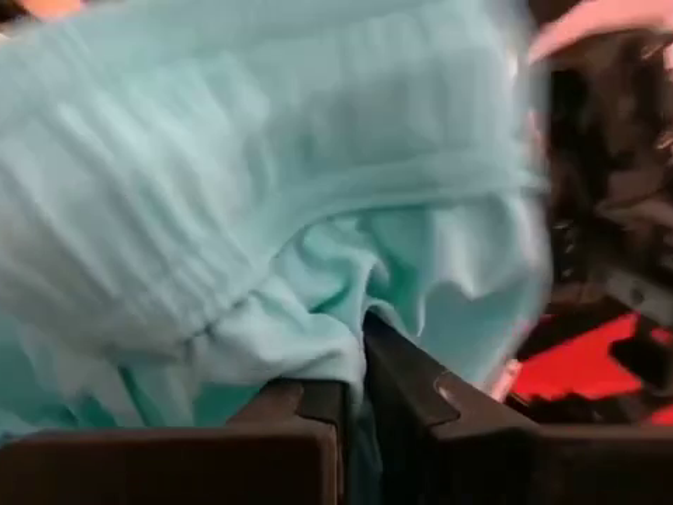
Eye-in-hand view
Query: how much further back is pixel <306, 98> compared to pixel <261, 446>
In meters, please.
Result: Approximately 0.054 metres.
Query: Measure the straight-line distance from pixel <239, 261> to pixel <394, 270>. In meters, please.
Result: About 0.034 metres apart.
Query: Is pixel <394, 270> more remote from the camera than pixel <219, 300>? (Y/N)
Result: Y
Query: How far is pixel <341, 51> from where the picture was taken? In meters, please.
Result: The depth is 0.090 metres.
